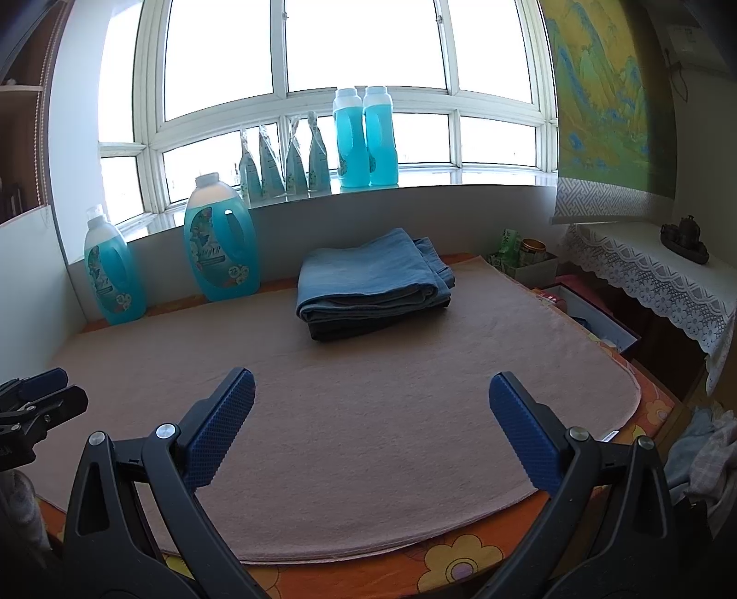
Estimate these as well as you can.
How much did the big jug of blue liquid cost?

Can't tell from a photo.

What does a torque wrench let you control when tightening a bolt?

How much torque is applied.

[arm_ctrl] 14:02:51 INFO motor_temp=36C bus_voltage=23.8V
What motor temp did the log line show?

The log shows a motor temp of 36 C.

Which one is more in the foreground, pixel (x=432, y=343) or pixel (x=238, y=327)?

pixel (x=432, y=343)

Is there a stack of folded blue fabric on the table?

Yes, folded blue fabric is stacked on the mat.

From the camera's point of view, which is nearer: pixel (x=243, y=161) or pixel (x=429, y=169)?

pixel (x=243, y=161)

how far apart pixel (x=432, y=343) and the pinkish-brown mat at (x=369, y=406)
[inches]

around 5.7 inches

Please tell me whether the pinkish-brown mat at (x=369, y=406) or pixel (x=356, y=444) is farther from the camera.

the pinkish-brown mat at (x=369, y=406)

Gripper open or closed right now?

The gripper is open, with its jaws spread wide apart.

